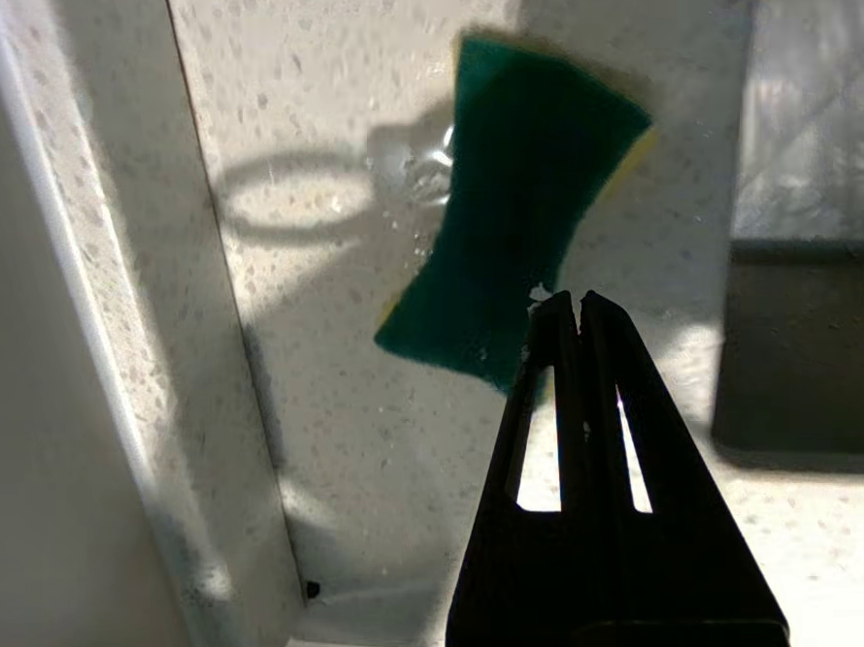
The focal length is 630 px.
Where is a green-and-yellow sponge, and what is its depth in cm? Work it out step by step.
Location: (522, 219)
Endpoints: (456, 372), (564, 59)
Apparent size = √((564 - 456)² + (372 - 59)²) = 331 px
Actual size ≈ 9.7 cm
Depth = focal length × actual size / apparent size = 630 × 9.7 / 331 = 18.5 cm
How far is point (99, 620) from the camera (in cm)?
17.7
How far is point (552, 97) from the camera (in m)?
0.159
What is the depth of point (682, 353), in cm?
21.1
